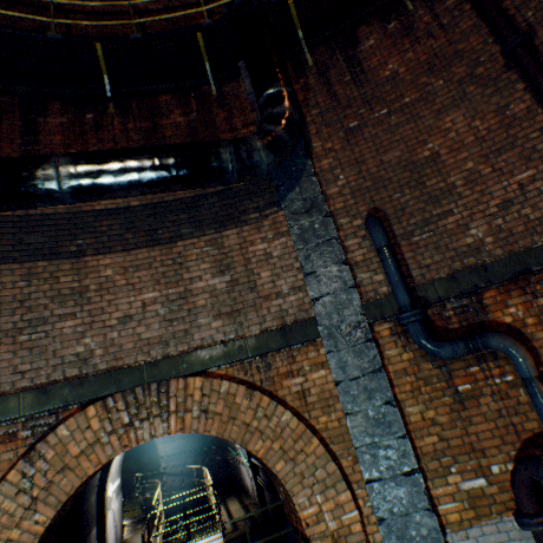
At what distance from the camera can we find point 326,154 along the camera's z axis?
6.15 meters

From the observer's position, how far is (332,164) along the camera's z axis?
6080 mm

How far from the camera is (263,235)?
6.00 meters

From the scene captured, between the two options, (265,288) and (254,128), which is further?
(254,128)

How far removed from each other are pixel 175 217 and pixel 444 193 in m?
4.15

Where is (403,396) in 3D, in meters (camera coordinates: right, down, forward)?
(1.74, 1.60, 5.15)

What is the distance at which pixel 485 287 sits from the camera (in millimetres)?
5017

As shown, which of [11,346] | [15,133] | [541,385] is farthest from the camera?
[15,133]

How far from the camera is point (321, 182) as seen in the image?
6.05 meters

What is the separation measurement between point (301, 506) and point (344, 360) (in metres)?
1.83

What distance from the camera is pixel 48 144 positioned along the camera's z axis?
599 centimetres

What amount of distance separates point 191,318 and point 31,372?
6.72 ft

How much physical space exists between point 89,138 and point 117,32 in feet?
8.28

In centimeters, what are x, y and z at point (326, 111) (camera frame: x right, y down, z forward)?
(96, -281, 630)

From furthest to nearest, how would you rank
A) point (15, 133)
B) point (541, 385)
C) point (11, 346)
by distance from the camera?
point (15, 133)
point (11, 346)
point (541, 385)

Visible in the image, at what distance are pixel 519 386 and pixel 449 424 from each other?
971 millimetres

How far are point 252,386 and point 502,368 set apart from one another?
322 centimetres

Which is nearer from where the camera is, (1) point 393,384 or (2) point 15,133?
(1) point 393,384

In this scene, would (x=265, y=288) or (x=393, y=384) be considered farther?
(x=265, y=288)

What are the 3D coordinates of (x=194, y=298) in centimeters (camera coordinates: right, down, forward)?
(-114, 36, 571)

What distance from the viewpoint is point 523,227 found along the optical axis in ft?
16.0

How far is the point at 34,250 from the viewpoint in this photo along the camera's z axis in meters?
5.41

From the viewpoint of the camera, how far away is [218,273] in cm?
584
